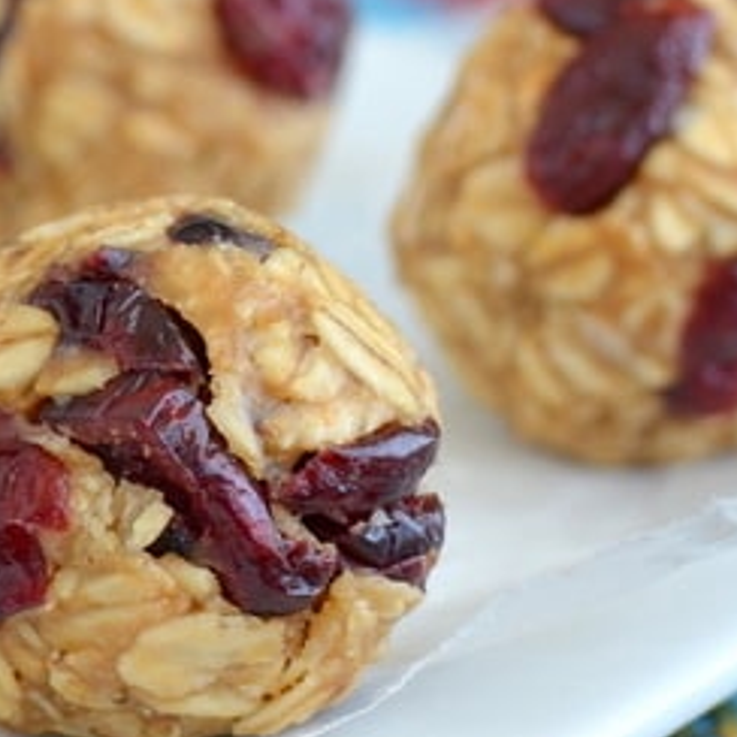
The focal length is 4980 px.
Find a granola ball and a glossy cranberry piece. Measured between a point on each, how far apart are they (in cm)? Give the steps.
Granola ball: at (155, 475), depth ≈ 30.8 cm
Glossy cranberry piece: at (197, 490), depth ≈ 30.7 cm
Offset in the image plane ≈ 0.3 cm
Depth offset = 30.8 - 30.7 = 0.1 cm
Distance = √(offset in the image plane² + depth offset²) = √(0.3² + 0.1²) = 0.3 cm
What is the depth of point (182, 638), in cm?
30.6
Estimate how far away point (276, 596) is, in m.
0.31
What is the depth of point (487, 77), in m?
0.37
